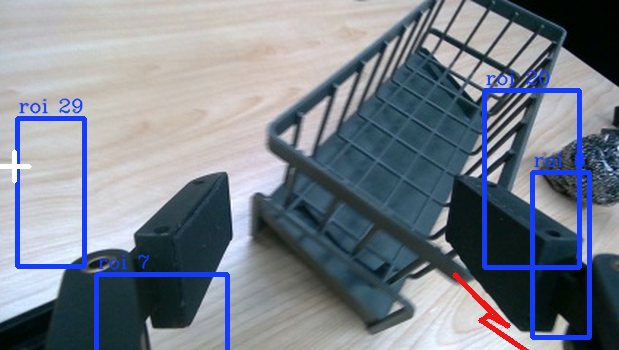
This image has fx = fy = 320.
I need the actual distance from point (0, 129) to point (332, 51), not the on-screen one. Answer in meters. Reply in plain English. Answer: Point (0, 129) and point (332, 51) are 0.282 m apart.
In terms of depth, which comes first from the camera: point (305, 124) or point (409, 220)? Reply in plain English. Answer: Of point (305, 124) and point (409, 220), the camera is closer to point (409, 220).
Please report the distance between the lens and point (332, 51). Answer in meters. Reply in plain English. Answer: The camera sees point (332, 51) at a depth of 0.336 m.
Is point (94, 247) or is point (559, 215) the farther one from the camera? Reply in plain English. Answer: Between point (94, 247) and point (559, 215), the more distant from the lens is point (559, 215).
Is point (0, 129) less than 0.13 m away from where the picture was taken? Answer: No
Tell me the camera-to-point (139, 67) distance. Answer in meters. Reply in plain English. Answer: From the viewpoint of this photo, point (139, 67) is 0.269 m away.
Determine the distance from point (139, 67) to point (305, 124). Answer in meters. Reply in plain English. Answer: The distance separating point (139, 67) and point (305, 124) is roughly 0.151 m.
